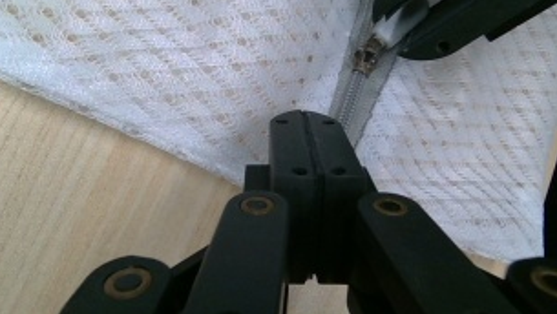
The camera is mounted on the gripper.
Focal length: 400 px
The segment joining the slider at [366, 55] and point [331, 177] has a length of 7 centimeters.
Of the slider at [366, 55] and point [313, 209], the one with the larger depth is the slider at [366, 55].
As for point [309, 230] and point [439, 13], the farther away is point [439, 13].
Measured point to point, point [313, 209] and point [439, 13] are 7 centimeters apart.
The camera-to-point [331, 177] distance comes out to 6 centimeters.
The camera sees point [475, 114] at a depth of 13 centimeters.
